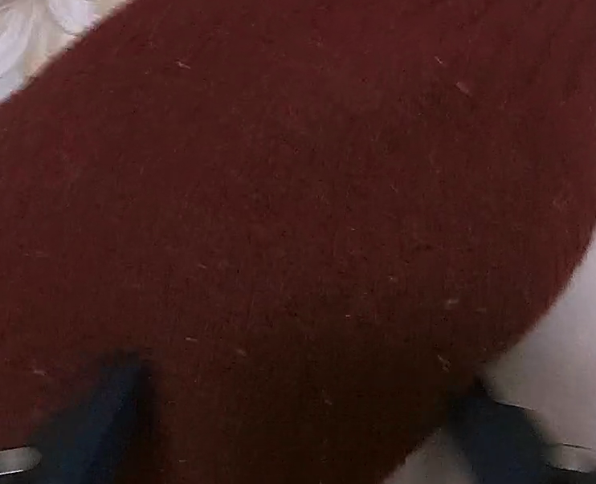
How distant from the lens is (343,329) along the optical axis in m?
0.104

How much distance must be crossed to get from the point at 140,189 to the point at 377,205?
0.057m

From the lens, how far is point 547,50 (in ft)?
0.407

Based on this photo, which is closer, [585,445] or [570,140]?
[585,445]

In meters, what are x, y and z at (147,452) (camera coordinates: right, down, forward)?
(-0.033, 0.046, 0.098)

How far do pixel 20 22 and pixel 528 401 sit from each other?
0.209 metres

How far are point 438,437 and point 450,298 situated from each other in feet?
0.101

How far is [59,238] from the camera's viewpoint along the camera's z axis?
117 millimetres

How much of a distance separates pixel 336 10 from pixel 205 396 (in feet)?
0.354

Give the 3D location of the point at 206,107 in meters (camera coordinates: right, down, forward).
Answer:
(-0.024, -0.035, 0.123)

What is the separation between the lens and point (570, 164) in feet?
0.369

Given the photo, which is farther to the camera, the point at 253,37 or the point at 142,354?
the point at 253,37

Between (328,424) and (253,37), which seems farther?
(253,37)

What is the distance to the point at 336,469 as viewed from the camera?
0.096m

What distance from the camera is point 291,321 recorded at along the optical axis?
0.105 m

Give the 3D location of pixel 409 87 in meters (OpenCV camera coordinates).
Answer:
(0.029, -0.040, 0.120)

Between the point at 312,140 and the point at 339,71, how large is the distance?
0.86 inches

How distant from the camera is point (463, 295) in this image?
10.4cm

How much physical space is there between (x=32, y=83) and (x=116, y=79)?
3.3cm

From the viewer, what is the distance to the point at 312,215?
0.112m

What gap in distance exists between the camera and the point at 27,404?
104 millimetres
